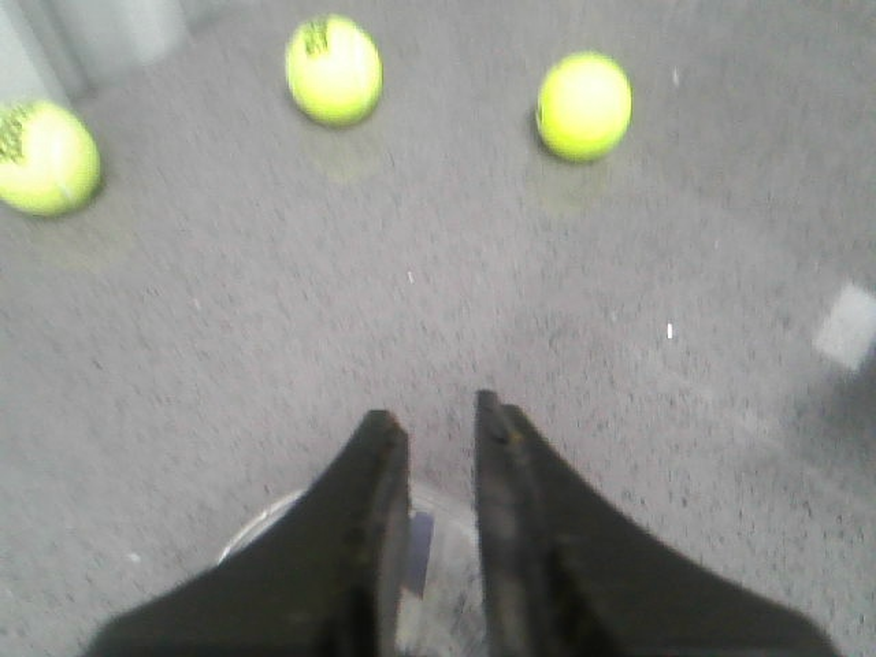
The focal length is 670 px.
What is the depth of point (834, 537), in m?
0.359
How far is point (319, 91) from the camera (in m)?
0.476
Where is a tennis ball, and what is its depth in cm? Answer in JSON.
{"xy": [49, 158], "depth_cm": 40.7}
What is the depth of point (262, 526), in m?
0.351
